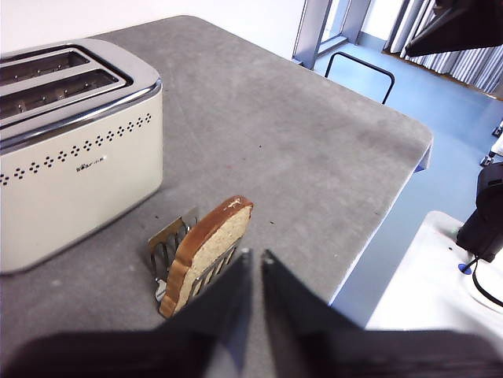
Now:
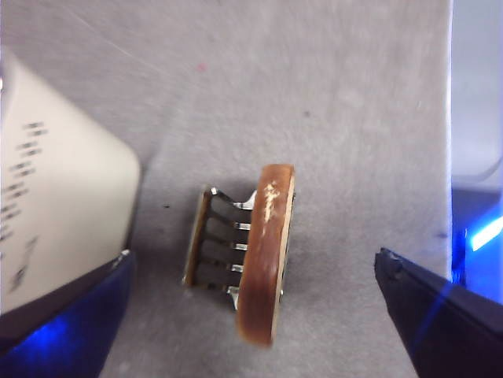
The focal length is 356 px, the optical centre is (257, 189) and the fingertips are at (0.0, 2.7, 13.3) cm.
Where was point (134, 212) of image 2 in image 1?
[134, 208]
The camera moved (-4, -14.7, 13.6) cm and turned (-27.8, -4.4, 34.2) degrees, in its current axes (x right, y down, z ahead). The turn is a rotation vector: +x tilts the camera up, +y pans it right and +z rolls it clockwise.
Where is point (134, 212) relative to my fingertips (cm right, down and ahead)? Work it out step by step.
Match in image 1: (134, 208)
Lens distortion: small
With the camera's turn undone = (134, 208) rotated by (27.8, 4.4, -34.2) degrees = (139, 101)
Shift in y = 101 − 212 = -111 px
Pixels from centre = 101 − 189 = -88 px
Depth = (focal length × move down − pixels from centre × move ahead) / shift = (356 × (-14.7) − (-88) × 13.6) / (-111) = (-5233.2 − (-1196.8)) / (-111) = -4036.4 / (-111) = 36.4 cm
Right of the camera = (x − centre x) × depth / focal length = (134 − 257) × 36.4 / 356 = -12.6 cm
Down from the camera = (y − centre y) × depth / focal length = (212 − 189) × 36.4 / 356 = 2.4 cm
From the fingertips = (right, down, depth) − fingertips = (-12.6, 2.4, 36.4) − (0.0, 2.7, 13.3) = (-12.6, -0.3, 23.1) cm
Would the fingertips close on that exact spot? no
